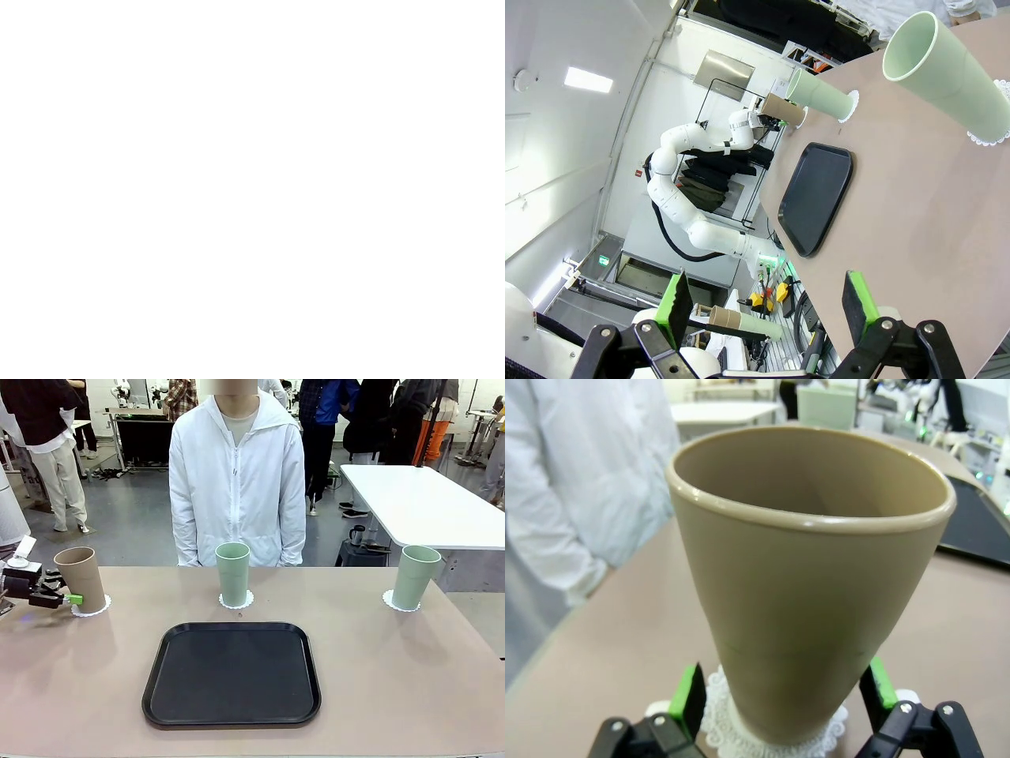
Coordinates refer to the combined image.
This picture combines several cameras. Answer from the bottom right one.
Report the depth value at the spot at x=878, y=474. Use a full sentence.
From the viewpoint of this photo, the spot at x=878, y=474 is 9.3 cm away.
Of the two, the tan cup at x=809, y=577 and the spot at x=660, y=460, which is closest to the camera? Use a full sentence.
Between the spot at x=660, y=460 and the tan cup at x=809, y=577, the nearer to the camera turns out to be the tan cup at x=809, y=577.
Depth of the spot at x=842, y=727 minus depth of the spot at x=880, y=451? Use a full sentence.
Depth-wise, the spot at x=842, y=727 exceeds the spot at x=880, y=451 by 7.4 cm.
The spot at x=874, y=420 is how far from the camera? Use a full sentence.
Measured from the camera, the spot at x=874, y=420 is 226.9 cm away.
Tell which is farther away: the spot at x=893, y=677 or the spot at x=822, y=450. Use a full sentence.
Checking the spot at x=893, y=677 against the spot at x=822, y=450, the farther from the camera turns out to be the spot at x=893, y=677.
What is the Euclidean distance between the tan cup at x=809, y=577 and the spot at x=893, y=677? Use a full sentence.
distance from the tan cup at x=809, y=577 to the spot at x=893, y=677 is roughly 18.3 cm
